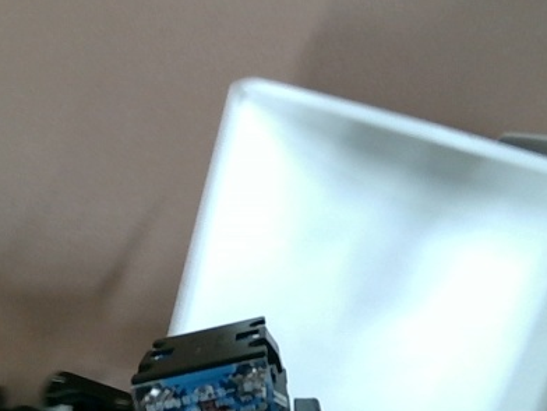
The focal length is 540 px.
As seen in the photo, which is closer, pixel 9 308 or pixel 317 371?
pixel 317 371

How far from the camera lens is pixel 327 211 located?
0.972ft

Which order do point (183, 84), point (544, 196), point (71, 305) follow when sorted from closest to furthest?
point (544, 196) < point (183, 84) < point (71, 305)

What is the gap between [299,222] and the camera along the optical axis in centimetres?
29.9

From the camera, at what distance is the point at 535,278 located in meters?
0.282

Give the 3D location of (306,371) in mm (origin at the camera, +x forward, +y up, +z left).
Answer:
(293, -91, -18)

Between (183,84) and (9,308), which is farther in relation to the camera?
(9,308)

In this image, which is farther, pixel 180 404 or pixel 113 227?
pixel 113 227

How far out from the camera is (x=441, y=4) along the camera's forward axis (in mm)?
307

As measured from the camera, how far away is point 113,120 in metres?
0.318

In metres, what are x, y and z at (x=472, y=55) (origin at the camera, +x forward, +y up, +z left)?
(0.313, 0.085, -0.113)

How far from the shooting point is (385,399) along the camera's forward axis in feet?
0.971

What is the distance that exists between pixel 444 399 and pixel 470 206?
0.109m

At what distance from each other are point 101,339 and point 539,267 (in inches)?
10.37

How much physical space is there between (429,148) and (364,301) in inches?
3.46

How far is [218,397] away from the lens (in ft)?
0.404

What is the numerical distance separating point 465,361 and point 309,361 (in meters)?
0.087

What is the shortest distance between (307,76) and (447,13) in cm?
8.5

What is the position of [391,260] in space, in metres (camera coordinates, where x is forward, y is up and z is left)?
(0.292, -0.030, -0.064)

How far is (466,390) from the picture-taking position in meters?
0.298

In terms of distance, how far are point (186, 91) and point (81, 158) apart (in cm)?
7.5

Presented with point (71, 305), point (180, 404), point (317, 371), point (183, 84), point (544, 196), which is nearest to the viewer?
point (180, 404)

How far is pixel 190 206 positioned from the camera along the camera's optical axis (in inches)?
12.93
